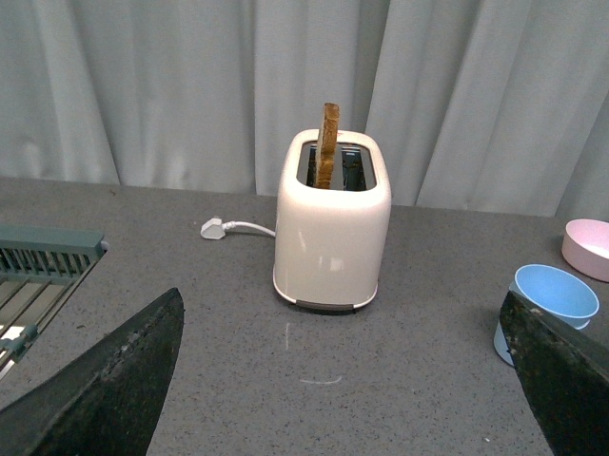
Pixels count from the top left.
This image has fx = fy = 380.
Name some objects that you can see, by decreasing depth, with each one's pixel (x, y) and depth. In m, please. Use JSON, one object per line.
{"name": "green dish rack", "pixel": [41, 268], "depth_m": 0.599}
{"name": "blue cup", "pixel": [557, 292], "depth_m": 0.426}
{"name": "white toaster", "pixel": [329, 245], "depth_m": 0.417}
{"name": "bread slice", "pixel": [328, 131], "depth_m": 0.395}

